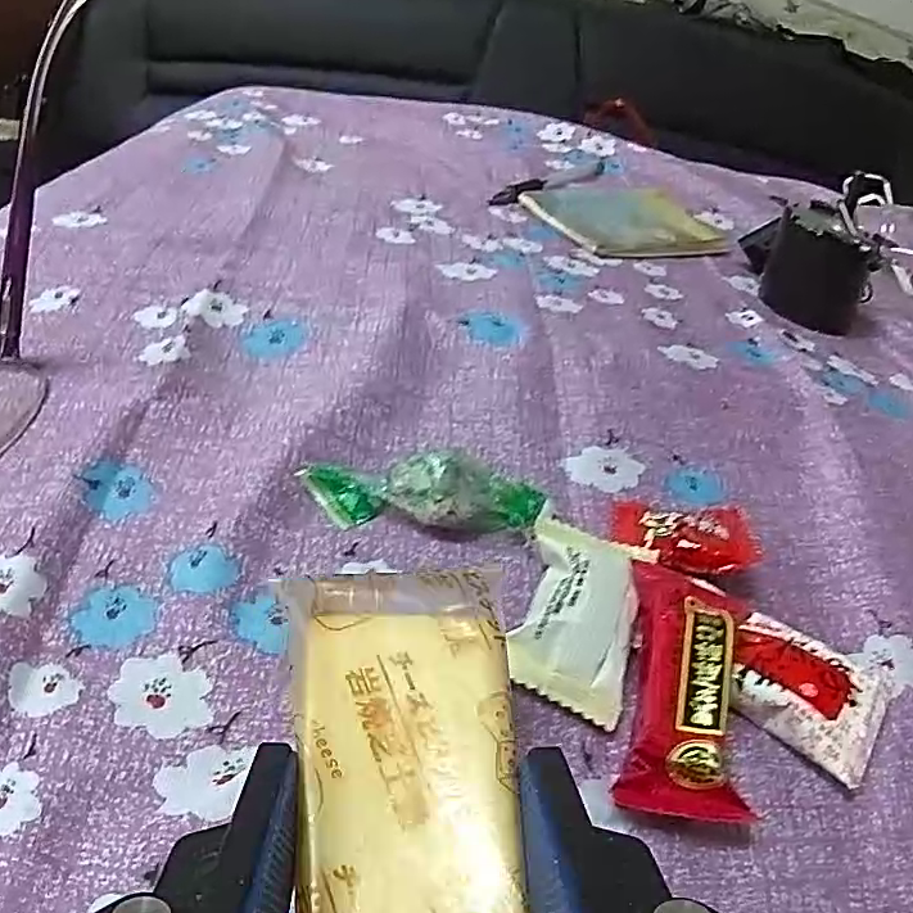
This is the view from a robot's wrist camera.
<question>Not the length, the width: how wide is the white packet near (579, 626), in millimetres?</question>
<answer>I'd say 26 mm.</answer>
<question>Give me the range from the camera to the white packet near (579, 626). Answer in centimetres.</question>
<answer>Roughly 18.3 cm.</answer>
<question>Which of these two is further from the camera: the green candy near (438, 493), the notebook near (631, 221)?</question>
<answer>The farther one is the notebook.</answer>
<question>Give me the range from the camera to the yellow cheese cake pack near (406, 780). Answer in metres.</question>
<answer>Depth: 0.116 m.</answer>
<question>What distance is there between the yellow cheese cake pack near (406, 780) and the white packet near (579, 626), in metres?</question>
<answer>0.080 m</answer>
